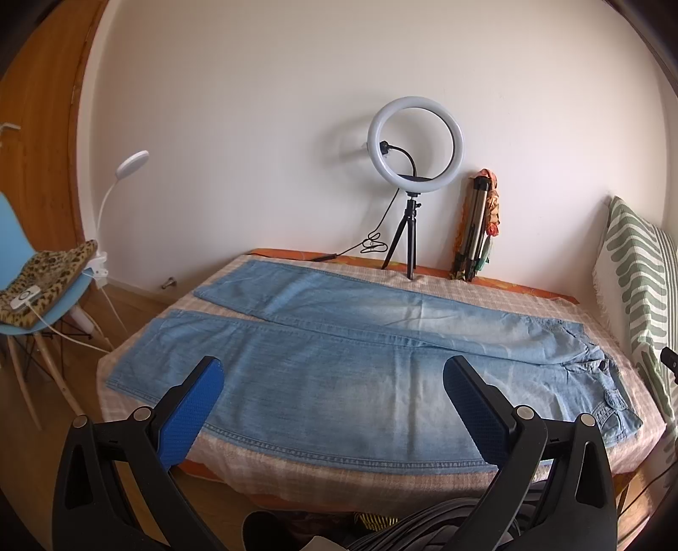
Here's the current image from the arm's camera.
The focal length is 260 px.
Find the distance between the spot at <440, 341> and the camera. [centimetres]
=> approx. 41.5 cm
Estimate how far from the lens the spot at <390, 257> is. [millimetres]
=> approx. 722 mm
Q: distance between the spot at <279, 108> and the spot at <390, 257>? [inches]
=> approx. 22.6 in
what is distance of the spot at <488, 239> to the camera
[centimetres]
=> approx. 64.4 cm
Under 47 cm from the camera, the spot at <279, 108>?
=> no
